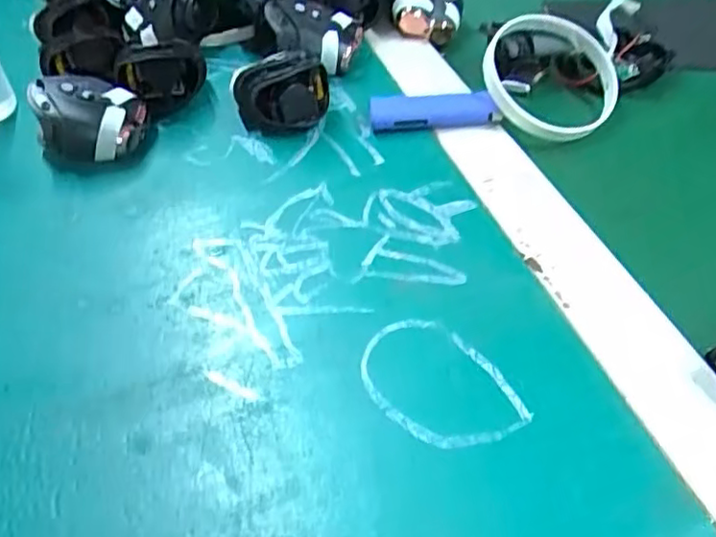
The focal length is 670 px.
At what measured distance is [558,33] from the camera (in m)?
0.426

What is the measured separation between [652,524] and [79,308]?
0.251 m

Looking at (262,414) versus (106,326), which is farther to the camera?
(106,326)

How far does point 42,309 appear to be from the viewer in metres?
0.311

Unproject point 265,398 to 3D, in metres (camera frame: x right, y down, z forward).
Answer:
(-0.037, 0.052, 0.268)

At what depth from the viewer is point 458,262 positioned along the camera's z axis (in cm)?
31.9

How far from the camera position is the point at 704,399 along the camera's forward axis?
257 millimetres

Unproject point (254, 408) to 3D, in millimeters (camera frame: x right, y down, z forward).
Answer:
(-41, 55, 265)

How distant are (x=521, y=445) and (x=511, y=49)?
10.79 inches

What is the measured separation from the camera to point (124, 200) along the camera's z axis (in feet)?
1.211

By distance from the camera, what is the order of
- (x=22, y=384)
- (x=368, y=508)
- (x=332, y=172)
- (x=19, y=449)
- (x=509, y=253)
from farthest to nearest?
1. (x=332, y=172)
2. (x=509, y=253)
3. (x=22, y=384)
4. (x=19, y=449)
5. (x=368, y=508)

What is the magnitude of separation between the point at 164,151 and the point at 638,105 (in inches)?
11.44

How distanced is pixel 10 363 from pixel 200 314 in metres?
0.084

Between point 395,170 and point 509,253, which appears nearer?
point 509,253

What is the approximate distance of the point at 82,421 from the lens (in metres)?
0.265

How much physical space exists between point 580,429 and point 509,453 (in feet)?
0.094

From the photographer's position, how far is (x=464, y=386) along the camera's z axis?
266mm

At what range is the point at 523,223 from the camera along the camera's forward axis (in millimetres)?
334

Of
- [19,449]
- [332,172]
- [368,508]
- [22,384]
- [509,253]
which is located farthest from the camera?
[332,172]

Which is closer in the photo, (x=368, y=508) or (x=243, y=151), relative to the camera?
(x=368, y=508)

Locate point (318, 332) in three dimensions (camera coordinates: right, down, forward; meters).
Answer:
(-0.017, 0.027, 0.289)

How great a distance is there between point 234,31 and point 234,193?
180mm

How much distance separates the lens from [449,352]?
0.913ft
